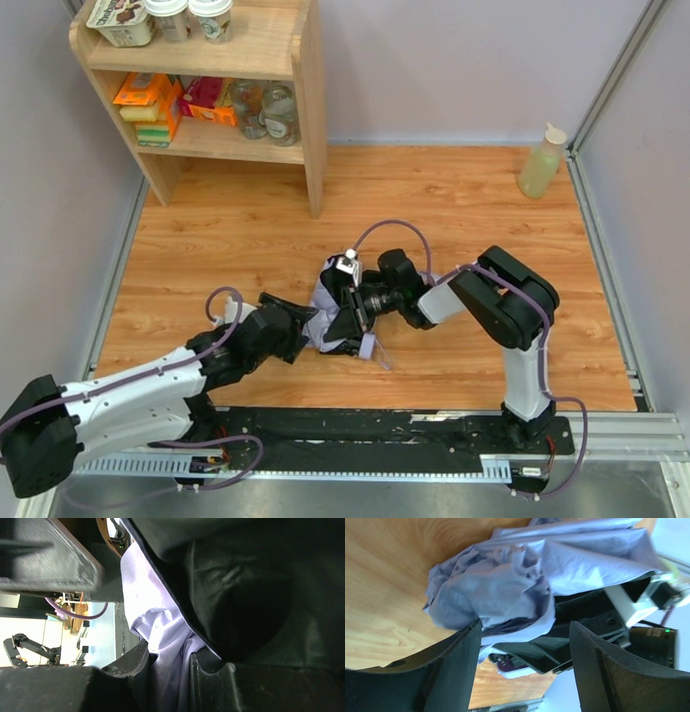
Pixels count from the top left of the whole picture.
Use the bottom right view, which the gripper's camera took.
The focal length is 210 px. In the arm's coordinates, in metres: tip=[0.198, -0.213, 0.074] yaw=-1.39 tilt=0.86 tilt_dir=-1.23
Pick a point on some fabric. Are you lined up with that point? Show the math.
Fabric: at (512, 579)
Where the gripper would land, going straight down: (467, 583)
Error right in the image ≈ 0.007 m
Error up in the image ≈ 0.027 m
Image right, in the arm's axes = (cos(yaw), sin(yaw)) = (cos(-1.39), sin(-1.39)) = (0.180, -0.984)
Image up, in the arm's axes = (-sin(yaw), cos(yaw)) = (0.984, 0.180)
Move = error right × image right + error up × image up = 0.007 × (0.180, -0.984) + 0.027 × (0.984, 0.180) = (0.028, -0.002) m
New position = tip + move = (0.198, -0.213) + (0.028, -0.002) = (0.226, -0.215) m
Distance to move = √(0.028² + (-0.002)²) = 0.028 m
Lined up (within 0.02 m)? 0.028 ≥ 0.02, so no
